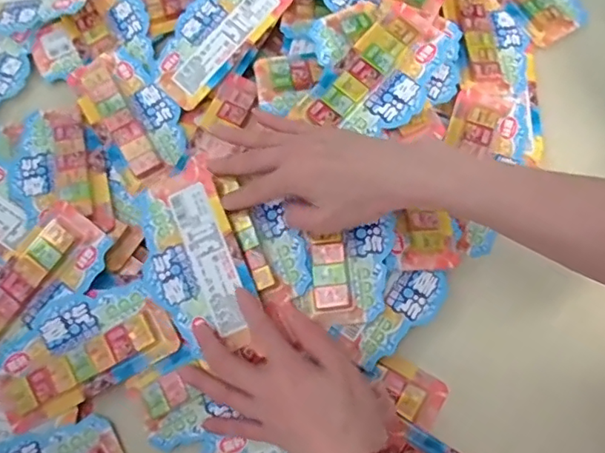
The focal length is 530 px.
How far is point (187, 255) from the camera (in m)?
0.407
